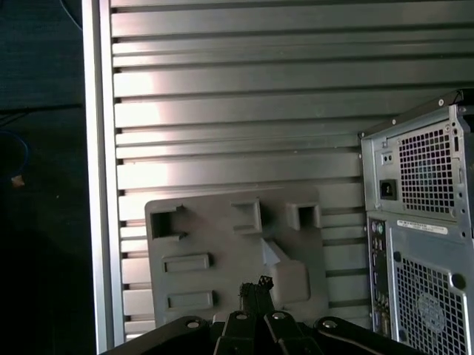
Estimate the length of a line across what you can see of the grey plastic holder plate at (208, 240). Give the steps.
True size ≈ 21.5 cm
Opposite edges: (151, 268), (322, 253)
Apparent size = √((322 - 151)² + (268 - 253)²) = 172 px
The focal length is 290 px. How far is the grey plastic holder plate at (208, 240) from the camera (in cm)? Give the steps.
Depth = focal length × true size / apparent size = 290 × 21.5 / 172 = 36.2 cm
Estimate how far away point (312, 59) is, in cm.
38.2
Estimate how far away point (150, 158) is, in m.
0.377
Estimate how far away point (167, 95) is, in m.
0.378
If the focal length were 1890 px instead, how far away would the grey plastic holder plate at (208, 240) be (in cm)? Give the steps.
Depth = focal length × true size / apparent size = 1890 × 21.5 / 172 = 236.2 cm
